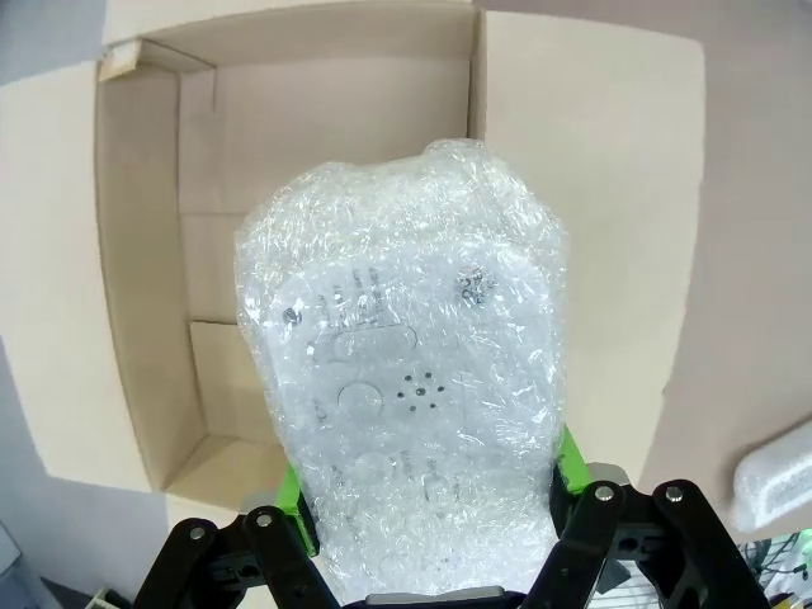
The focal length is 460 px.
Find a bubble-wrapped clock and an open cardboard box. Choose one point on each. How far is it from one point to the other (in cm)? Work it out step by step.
Bubble-wrapped clock: at (400, 369), depth ≈ 10.5 cm
Open cardboard box: at (140, 281), depth ≈ 31.4 cm
Difference in the image plane ≈ 21.6 cm
Depth difference = 31.4 − 10.5 = 20.9 cm
Total distance = √(difference in the image plane² + depth difference²) = √(21.6² + 20.9²) = 30.1 cm
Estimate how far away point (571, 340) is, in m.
0.25
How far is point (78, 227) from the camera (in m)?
0.26
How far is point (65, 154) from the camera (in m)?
0.23
